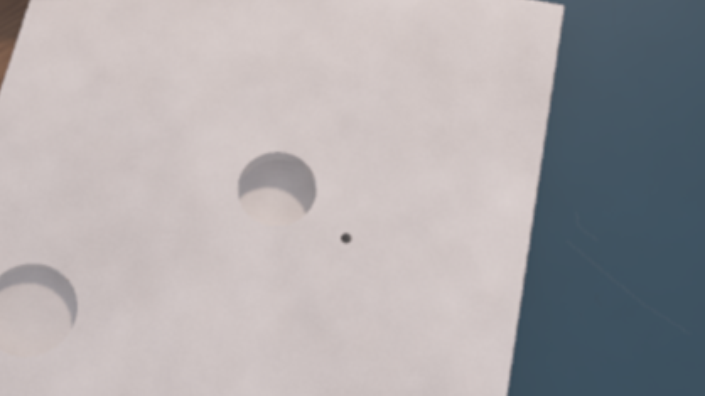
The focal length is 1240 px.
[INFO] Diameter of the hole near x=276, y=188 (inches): 1.1
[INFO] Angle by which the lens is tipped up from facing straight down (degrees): 21
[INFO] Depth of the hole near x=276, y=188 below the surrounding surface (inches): 0.3
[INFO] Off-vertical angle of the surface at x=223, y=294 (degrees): 90
